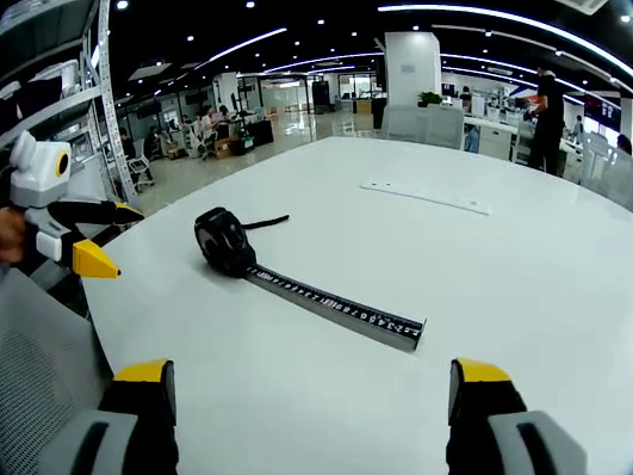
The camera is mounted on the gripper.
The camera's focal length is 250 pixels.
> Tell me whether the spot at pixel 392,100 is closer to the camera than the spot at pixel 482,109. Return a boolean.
False
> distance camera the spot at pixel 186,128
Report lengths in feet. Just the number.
14.9
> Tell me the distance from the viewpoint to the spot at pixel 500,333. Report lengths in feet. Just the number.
0.7
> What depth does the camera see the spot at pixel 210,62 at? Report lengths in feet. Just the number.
15.0
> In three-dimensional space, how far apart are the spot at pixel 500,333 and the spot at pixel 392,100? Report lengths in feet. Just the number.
18.0
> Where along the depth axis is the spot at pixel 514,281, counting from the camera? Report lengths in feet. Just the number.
0.9
